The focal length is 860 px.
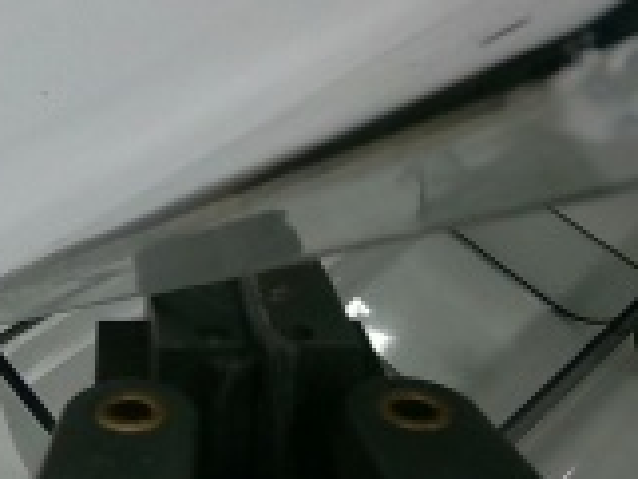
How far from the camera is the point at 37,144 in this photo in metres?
0.23

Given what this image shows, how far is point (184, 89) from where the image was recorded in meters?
0.25

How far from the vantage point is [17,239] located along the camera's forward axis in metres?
0.21

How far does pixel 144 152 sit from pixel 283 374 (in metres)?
0.17

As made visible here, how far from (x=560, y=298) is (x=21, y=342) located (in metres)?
0.13

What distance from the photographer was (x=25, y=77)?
0.809 feet

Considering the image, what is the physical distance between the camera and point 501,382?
20.1 cm

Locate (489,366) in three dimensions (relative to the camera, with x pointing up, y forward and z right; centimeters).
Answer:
(-2.8, 20.4, 3.6)

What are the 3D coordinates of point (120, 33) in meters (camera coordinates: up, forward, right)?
(0.066, 0.267, -0.063)

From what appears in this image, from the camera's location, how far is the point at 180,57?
10.34 inches

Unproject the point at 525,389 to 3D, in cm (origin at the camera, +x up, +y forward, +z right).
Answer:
(-3.3, 20.1, 4.3)

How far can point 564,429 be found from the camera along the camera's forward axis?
197 millimetres

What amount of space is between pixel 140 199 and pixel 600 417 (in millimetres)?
118

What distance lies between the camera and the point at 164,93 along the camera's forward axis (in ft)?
0.82

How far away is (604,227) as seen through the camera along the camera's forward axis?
9.37 inches

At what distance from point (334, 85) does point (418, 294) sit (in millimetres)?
80
